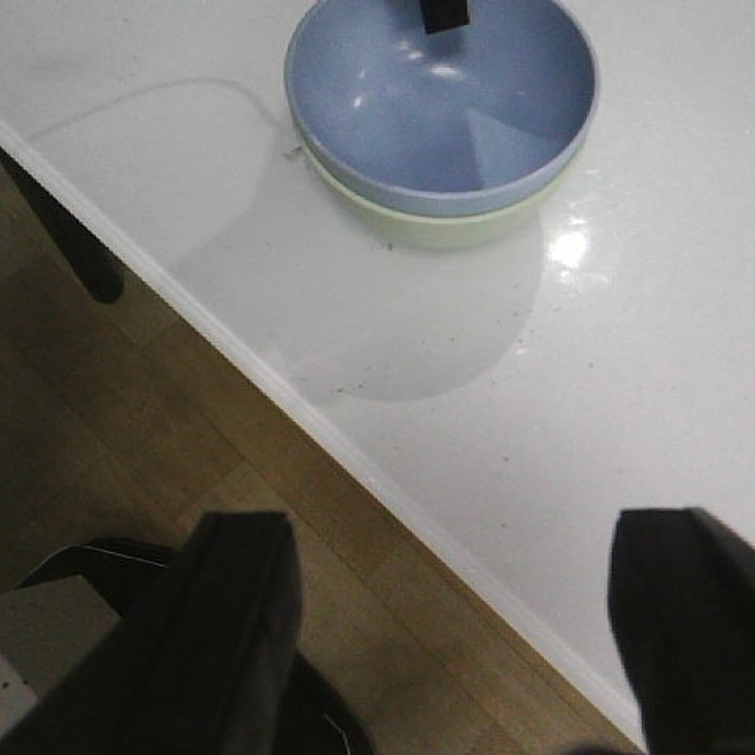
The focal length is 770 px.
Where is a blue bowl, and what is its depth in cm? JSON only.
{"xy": [447, 125], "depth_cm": 39.4}
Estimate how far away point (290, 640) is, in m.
0.102
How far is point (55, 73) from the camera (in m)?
0.418
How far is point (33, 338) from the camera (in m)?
1.186
